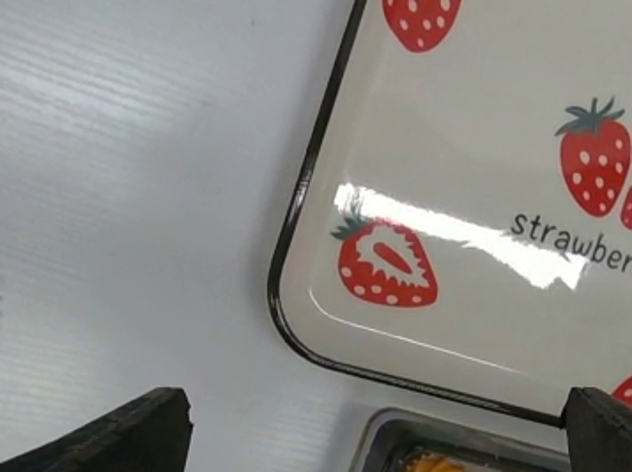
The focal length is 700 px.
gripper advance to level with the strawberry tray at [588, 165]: 23.3 centimetres
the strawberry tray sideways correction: right by 11.1 centimetres
